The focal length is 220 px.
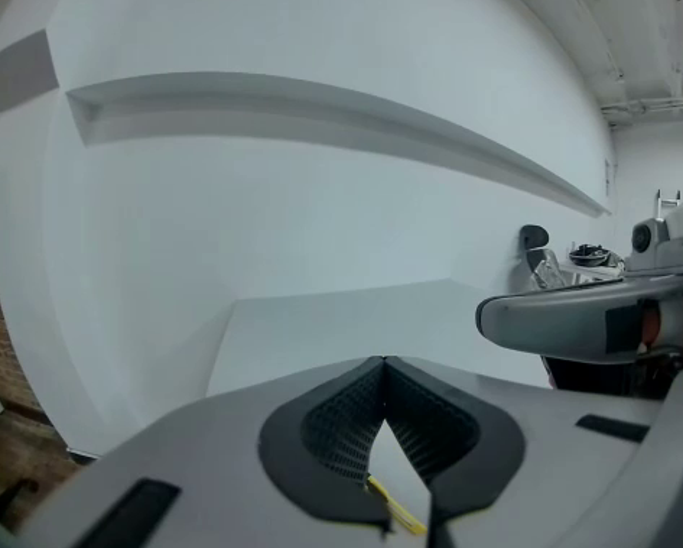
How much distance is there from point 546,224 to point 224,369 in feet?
6.75

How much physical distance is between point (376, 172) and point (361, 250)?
31.2 cm

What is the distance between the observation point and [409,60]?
0.56 meters

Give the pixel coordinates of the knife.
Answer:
(394,508)

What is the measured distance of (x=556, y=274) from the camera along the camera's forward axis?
1.00m

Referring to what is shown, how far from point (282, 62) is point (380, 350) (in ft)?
2.73

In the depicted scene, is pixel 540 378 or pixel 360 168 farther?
pixel 360 168

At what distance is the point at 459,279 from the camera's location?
102.6cm

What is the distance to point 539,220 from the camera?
45.92 inches

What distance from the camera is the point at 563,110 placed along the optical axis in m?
0.89

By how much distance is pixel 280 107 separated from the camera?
63.2 centimetres

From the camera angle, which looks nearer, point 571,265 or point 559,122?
point 559,122

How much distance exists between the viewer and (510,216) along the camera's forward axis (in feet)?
3.46

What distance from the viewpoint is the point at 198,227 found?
0.66 meters

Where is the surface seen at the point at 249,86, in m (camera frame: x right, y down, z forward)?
(-0.313, -0.568, 0.528)

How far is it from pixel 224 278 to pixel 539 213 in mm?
1928

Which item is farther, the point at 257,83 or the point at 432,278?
the point at 432,278

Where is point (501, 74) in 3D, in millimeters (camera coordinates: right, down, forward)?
(805, -1058, 675)
